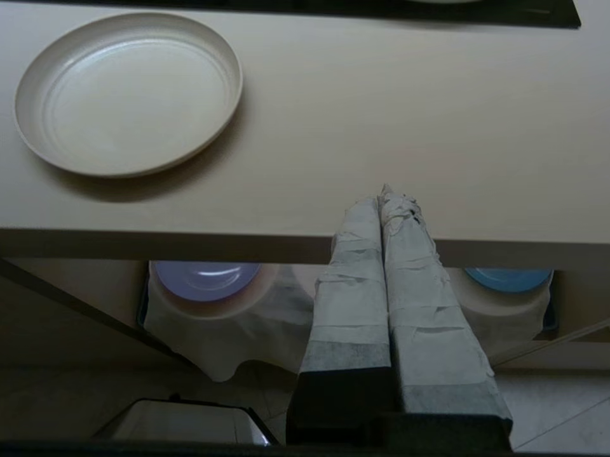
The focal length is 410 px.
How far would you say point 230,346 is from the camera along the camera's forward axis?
791mm

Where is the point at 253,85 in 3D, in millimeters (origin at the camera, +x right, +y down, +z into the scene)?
(-50, -143, 417)

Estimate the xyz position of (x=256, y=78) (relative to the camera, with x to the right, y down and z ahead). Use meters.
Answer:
(-0.048, -0.151, 0.421)

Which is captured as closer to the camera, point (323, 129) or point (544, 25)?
point (323, 129)

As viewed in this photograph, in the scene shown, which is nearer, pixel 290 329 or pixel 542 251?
pixel 542 251

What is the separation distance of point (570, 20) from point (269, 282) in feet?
1.944

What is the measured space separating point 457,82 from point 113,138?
33.9 cm

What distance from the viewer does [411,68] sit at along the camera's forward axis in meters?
0.422

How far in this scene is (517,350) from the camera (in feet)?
2.734

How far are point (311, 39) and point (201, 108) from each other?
14.4 cm

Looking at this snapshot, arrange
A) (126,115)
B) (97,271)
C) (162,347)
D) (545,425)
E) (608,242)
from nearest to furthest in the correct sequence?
(608,242), (126,115), (97,271), (162,347), (545,425)

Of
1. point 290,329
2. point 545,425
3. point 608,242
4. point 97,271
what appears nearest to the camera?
point 608,242

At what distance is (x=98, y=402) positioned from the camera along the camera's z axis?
1154 mm

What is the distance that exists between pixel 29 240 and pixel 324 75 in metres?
0.307

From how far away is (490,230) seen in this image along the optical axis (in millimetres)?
335

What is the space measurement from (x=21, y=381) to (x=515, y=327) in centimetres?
127.2

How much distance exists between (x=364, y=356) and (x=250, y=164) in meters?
0.312

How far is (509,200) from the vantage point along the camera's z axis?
0.347 metres

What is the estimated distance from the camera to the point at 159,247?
0.370m

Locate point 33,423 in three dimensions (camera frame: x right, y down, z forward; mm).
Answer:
(-707, 513, 1146)

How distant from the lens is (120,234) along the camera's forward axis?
1.160 ft

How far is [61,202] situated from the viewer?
36.3 cm

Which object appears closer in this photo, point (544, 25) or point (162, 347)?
point (544, 25)
